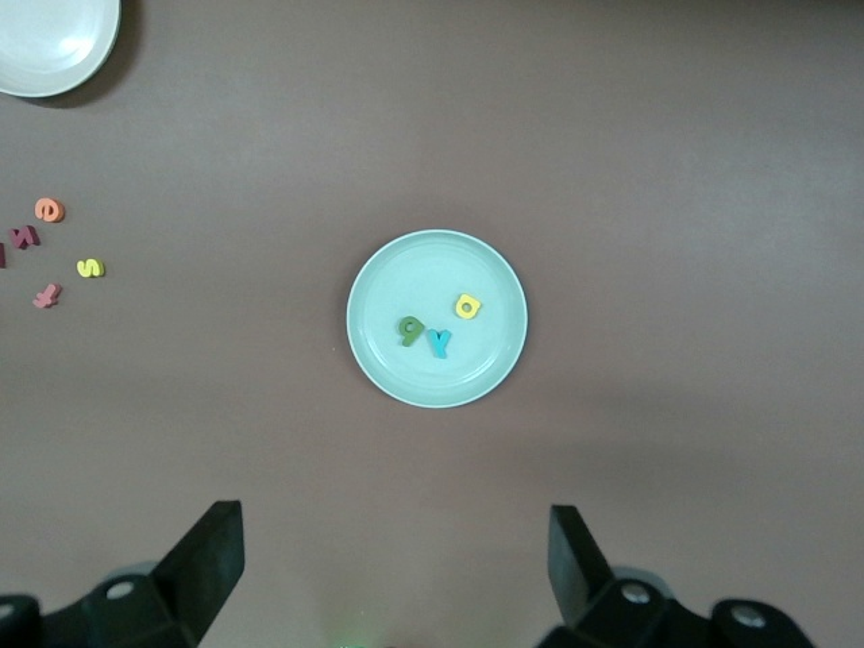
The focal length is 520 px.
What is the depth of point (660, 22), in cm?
54.2
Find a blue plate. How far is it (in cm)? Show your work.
Pixel: (419, 276)
Edge pixels: (347, 318), (527, 318)
Span in the image = 527 − 347 = 180 px
Physical span ≈ 19.8 cm
Distance from the camera = focal length × physical span / span in the image = 520 × 19.8 / 180 = 57.2 cm
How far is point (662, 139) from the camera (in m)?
0.562
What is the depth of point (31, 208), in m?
0.578
